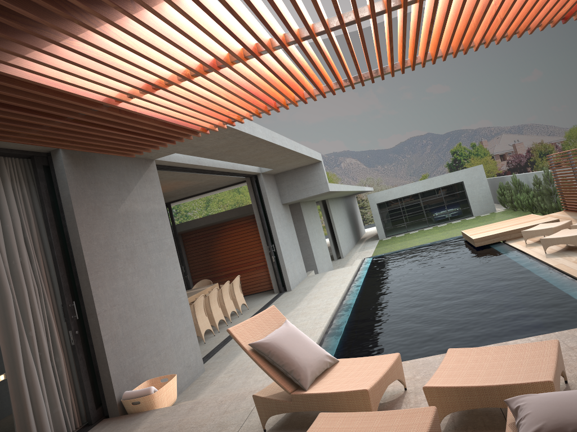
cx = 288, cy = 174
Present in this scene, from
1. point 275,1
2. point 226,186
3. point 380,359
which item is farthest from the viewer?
point 226,186

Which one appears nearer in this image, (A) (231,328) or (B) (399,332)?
(A) (231,328)

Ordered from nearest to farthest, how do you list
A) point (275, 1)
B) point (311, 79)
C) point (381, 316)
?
point (275, 1)
point (311, 79)
point (381, 316)

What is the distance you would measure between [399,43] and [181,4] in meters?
2.59

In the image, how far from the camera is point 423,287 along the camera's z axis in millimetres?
9318

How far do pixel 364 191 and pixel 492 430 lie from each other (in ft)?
96.3

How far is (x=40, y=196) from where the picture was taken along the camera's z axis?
537 cm

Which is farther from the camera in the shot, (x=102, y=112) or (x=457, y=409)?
(x=102, y=112)

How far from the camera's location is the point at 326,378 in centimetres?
394

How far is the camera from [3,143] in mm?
4818

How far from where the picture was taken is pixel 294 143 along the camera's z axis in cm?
1113

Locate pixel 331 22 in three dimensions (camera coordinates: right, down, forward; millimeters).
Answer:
(308, -1099, 3605)

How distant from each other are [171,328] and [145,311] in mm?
652

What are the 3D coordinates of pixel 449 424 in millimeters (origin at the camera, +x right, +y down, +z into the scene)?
(1053, 1634, 3248)

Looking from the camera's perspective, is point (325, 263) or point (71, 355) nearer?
point (71, 355)

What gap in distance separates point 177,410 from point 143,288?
185 centimetres

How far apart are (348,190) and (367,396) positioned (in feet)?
54.7

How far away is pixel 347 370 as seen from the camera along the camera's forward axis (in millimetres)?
3975

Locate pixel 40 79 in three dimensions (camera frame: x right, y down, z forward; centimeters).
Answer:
(-157, -60, 314)

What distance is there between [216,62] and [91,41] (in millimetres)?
1168

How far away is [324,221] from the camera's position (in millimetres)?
24420

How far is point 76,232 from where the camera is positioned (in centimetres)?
546

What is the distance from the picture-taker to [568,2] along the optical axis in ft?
15.0
